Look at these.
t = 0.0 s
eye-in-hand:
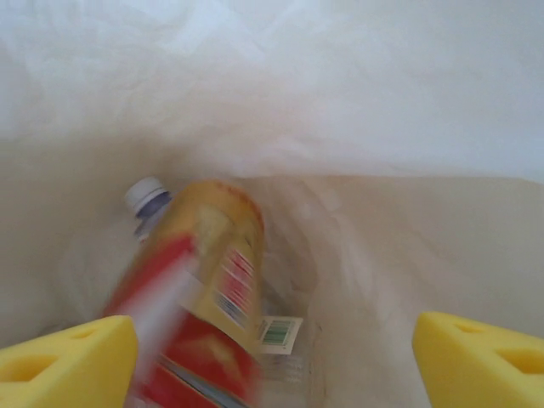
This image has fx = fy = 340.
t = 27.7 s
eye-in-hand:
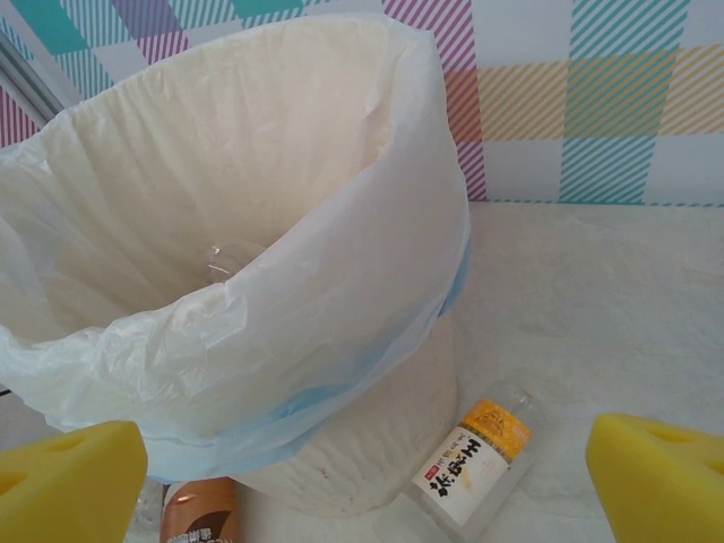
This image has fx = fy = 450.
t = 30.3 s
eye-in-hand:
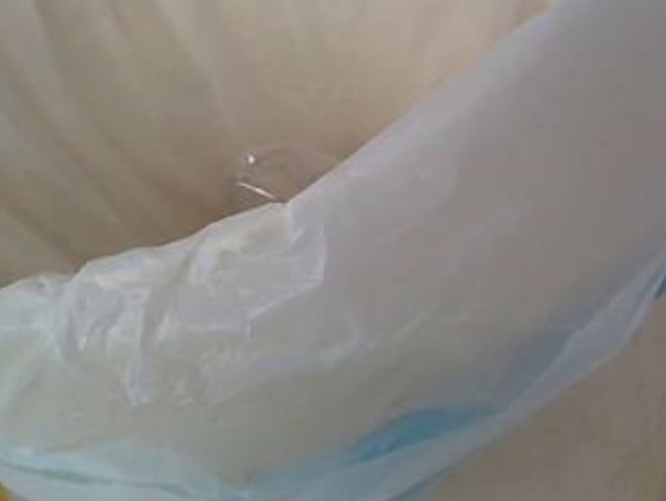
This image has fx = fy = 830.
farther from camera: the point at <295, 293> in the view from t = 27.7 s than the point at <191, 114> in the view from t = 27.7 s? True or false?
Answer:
false
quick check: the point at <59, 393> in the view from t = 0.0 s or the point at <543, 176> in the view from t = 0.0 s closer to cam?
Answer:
the point at <59, 393> in the view from t = 0.0 s
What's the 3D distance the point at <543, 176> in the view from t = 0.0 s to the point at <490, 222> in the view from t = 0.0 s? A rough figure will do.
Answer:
0.07m
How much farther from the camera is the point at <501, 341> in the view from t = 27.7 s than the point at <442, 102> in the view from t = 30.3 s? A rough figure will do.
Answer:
0.28m
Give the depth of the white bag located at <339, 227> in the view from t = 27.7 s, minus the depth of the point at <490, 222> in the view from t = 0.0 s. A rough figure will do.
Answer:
-0.16m
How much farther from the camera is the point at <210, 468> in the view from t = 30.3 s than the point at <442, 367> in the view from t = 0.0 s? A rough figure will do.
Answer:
0.09m
